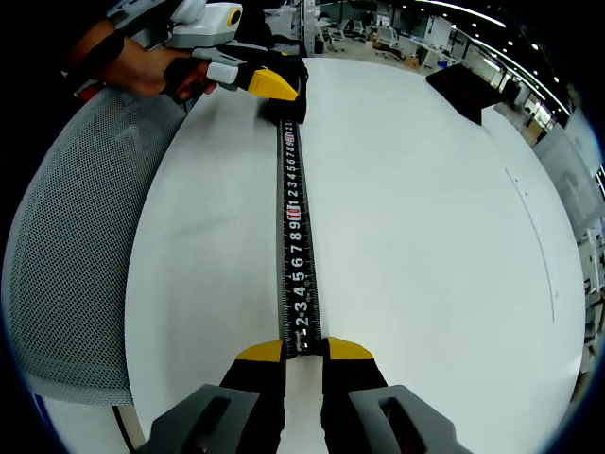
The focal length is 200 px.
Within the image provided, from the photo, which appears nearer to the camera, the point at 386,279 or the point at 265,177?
the point at 386,279

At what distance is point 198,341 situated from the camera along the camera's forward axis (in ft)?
0.39

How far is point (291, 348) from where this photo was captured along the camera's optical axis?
10.1 centimetres

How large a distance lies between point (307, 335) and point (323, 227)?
0.269 feet

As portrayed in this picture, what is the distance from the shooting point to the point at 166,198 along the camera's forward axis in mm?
171

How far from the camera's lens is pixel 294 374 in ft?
0.36

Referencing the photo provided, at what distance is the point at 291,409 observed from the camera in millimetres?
100

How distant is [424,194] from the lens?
171 mm

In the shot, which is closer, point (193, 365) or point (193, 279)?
point (193, 365)

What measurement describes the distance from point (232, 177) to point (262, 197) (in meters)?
0.04

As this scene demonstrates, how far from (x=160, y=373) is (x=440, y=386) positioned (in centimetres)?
22.5

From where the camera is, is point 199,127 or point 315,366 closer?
point 315,366

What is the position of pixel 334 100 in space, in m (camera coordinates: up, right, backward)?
(0.207, 0.043, -0.241)

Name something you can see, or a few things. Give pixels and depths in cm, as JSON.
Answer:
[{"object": "blade", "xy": [295, 228], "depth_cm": 13.7}]

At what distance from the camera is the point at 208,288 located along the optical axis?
13.5cm

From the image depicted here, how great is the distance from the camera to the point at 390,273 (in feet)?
0.46

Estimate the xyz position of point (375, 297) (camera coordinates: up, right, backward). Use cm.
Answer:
(-4.0, 5.1, -13.3)

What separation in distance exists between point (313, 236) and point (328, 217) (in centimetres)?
2.2
